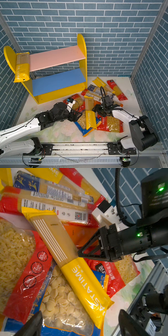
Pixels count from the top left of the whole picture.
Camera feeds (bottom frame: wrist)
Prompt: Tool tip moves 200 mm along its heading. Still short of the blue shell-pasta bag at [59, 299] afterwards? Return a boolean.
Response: False

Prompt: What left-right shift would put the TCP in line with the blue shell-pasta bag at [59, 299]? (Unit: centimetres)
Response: left: 4.3

